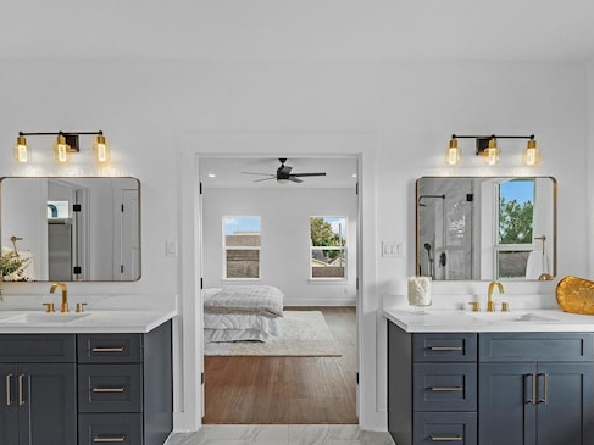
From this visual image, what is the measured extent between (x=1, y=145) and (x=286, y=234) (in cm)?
662

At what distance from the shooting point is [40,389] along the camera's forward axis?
9.13 feet

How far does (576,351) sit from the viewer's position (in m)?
2.89

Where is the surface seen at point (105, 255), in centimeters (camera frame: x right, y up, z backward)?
(-132, -23, -349)

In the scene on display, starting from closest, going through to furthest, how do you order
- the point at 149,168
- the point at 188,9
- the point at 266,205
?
1. the point at 188,9
2. the point at 149,168
3. the point at 266,205

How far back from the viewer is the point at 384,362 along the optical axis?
354 centimetres

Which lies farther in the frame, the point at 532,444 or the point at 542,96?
the point at 542,96

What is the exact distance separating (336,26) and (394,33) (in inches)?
15.0

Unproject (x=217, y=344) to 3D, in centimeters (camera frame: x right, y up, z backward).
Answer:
(-98, -150, -623)

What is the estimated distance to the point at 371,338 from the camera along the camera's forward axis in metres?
3.54

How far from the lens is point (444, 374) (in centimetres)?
287

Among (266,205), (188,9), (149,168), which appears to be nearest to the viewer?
(188,9)

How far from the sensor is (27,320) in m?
3.30

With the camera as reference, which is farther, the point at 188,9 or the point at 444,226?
the point at 444,226

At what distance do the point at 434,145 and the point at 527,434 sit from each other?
190 centimetres

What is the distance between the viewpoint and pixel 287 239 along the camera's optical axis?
9.82 m

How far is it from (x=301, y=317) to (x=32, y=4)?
6365mm

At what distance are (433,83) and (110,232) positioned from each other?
8.03 ft

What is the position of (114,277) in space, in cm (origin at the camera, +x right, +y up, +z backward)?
(-126, -38, -349)

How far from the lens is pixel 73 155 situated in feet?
11.5

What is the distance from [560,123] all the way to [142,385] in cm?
322

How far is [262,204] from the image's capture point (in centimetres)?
981

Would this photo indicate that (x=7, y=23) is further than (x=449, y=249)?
No
